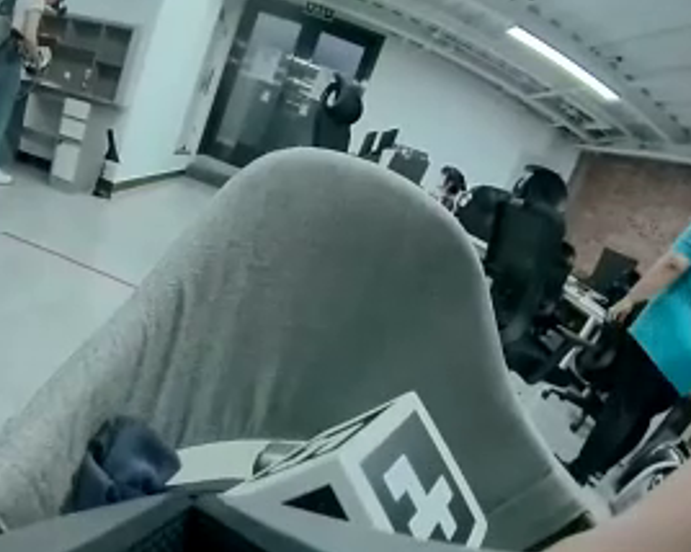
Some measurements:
Does the surface at [81, 58] appear closer to the camera than the surface at [83, 437] in this picture? Yes or no? -> no
Does the surface at [16, 145] appear closer to the camera than the surface at [519, 303] in this picture? Yes or no? -> no
Does the surface at [16, 470] appear closer to the camera than the surface at [217, 171] in this picture? Yes or no? -> yes
Range to the surface at [501, 122] (centimetres)? Just the number. -> 456
